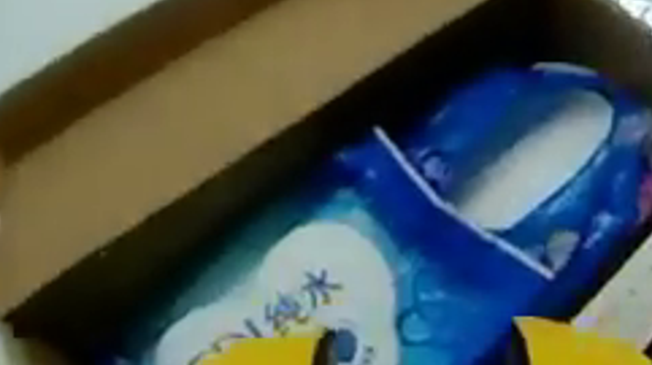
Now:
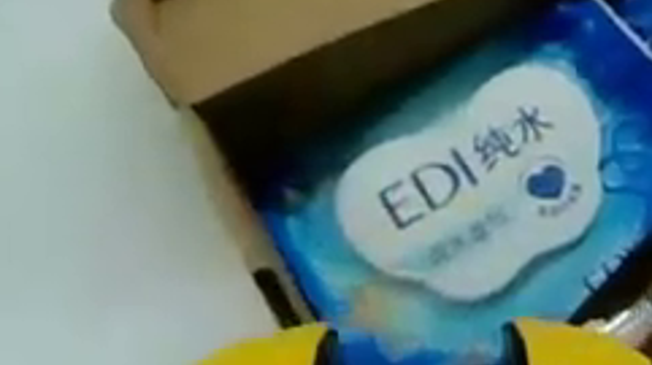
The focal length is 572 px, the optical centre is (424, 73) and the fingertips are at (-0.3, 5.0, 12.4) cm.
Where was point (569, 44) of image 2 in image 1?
[361, 192]
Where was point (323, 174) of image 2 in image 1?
[143, 344]
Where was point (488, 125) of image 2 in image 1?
[277, 293]
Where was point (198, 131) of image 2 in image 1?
[12, 340]
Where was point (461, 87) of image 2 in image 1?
[252, 253]
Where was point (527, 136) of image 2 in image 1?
[316, 301]
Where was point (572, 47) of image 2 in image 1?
[364, 194]
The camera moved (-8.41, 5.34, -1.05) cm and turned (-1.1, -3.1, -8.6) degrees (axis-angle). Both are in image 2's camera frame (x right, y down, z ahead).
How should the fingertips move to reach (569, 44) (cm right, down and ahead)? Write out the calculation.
Same point in image 1: (361, 192)
Lens distortion: small
With the camera's turn undone = (361, 192) rotated by (1.1, 3.1, 8.6) degrees = (376, 172)
Disparity in x = 376 - 569 = -193 px
Pixels from centre = 376 - 424 = -48 px
Depth = (focal length * move right - pixels from centre * move ahead) / disparity = (572 * (-8.41) - (-48) * (-1.05)) / (-193) = (-4810.52 - 50.4) / (-193) = -4860.92 / (-193) = 25.2 cm
Right of the camera = (x - centre x) * depth / focal length = (569 - 424) * 25.2 / 572 = 6.4 cm
Down from the camera = (y - centre y) * depth / focal length = (44 - 73) * 25.2 / 572 = -1.3 cm
Offset = (right, down, depth) - fingertips = (6.4, -1.3, 25.2) - (-0.3, 5.0, 12.4) = (6.7, -6.3, 12.8) cm
Between the fingers? no
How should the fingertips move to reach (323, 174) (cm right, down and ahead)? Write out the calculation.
Same point in image 1: (143, 344)
Lens distortion: too large to triangulate
Estimated depth: about 22.1 cm
Right of the camera = (x - centre x) * depth / focal length = (323 - 424) * 22.1 / 572 = -3.9 cm
Down from the camera = (y - centre y) * depth / focal length = (174 - 73) * 22.1 / 572 = 3.9 cm
Offset = (right, down, depth) - fingertips = (-3.9, 3.9, 22.1) - (-0.3, 5.0, 12.4) = (-3.6, -1.1, 9.7) cm
Between the fingers? no
